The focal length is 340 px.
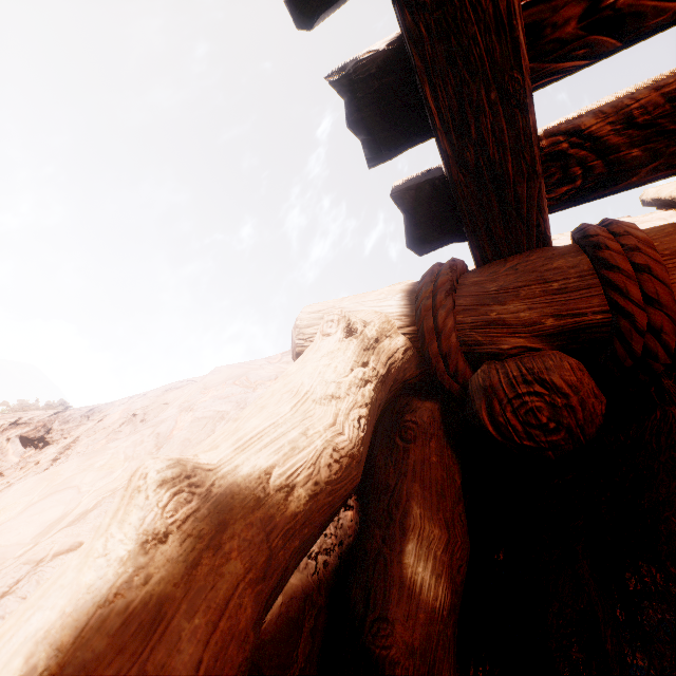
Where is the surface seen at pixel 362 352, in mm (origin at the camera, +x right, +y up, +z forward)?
(83, -48, 1131)

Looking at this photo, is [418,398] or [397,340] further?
[418,398]

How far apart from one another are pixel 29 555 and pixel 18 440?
268 cm

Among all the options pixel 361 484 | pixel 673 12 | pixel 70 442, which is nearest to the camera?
pixel 673 12

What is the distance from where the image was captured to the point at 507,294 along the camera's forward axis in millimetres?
1167

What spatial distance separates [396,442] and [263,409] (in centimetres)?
62

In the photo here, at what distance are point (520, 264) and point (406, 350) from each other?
518 millimetres

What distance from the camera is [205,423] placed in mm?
1357

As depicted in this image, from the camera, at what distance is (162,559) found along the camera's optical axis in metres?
0.52

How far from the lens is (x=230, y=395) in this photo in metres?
1.58

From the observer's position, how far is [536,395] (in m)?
1.05

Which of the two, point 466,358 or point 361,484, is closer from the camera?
point 466,358

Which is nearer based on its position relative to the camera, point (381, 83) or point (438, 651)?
point (438, 651)

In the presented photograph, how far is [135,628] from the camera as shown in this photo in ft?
1.49

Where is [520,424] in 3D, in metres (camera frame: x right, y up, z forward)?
(0.58, -0.27, 1.08)

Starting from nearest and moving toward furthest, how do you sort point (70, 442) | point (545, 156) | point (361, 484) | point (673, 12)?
point (673, 12), point (545, 156), point (361, 484), point (70, 442)

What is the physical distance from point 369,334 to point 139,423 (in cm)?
266

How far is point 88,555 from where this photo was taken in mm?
508

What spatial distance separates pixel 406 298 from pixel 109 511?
3.69 feet

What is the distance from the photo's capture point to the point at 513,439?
1089mm

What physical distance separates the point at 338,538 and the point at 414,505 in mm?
456

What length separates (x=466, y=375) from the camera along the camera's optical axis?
124 cm

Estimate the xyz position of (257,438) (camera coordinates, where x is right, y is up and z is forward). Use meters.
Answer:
(-0.18, -0.22, 0.75)
